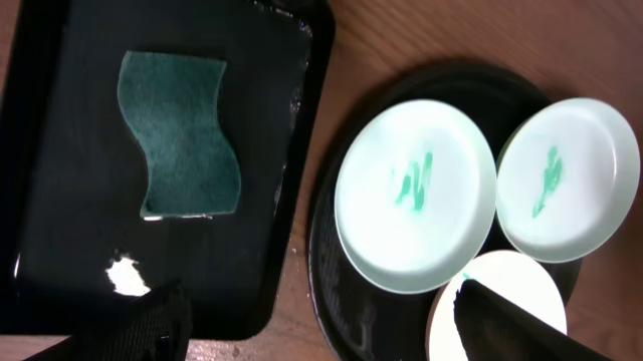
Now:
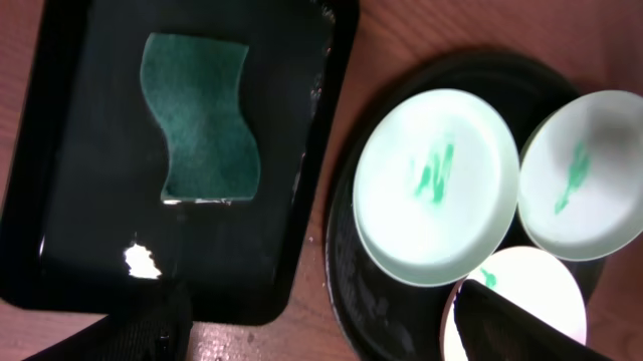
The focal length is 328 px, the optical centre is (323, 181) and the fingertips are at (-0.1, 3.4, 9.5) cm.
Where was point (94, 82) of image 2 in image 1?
[71, 100]
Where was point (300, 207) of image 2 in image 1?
[282, 217]
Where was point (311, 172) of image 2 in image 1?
[293, 183]
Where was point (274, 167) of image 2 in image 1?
[255, 180]
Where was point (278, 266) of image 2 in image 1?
[262, 278]
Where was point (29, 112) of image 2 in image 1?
[3, 129]
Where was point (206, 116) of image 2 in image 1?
[185, 132]
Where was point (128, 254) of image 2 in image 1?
[109, 271]
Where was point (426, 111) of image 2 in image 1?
[404, 122]
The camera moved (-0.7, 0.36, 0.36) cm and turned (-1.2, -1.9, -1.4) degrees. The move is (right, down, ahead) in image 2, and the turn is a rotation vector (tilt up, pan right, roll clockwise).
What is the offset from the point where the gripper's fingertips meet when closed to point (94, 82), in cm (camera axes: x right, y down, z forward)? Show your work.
In image 1: (71, 100)
Lens distortion: small
With the camera's turn undone = (71, 100) rotated by (1.2, 1.9, 1.4) degrees = (89, 89)
Disparity in y = 89 - 82 = 7 px, too small to triangulate
Estimated depth ≈ 22.7 cm
Right of the camera ≈ -16.1 cm
Down from the camera ≈ -6.9 cm
Offset = (right, down, depth) - fingertips = (-16.1, -6.9, 22.7) - (-0.1, 3.4, 9.5) = (-16.0, -10.3, 13.2) cm
Between the fingers? no
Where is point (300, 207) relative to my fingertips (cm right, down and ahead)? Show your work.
In image 1: (282, 217)
Lens distortion: small
With the camera's turn undone = (282, 217) rotated by (1.2, 1.9, 1.4) degrees = (292, 209)
Disparity in x = 292 - 300 = -8 px, too small to triangulate
Estimated depth ≈ 27.3 cm
Right of the camera = (x - centre x) * depth / focal length = (300 - 323) * 27.3 / 328 = -1.9 cm
Down from the camera = (y - centre y) * depth / focal length = (207 - 181) * 27.3 / 328 = 2.2 cm
Offset = (right, down, depth) - fingertips = (-1.9, 2.2, 27.3) - (-0.1, 3.4, 9.5) = (-1.8, -1.2, 17.8) cm
Between the fingers? no
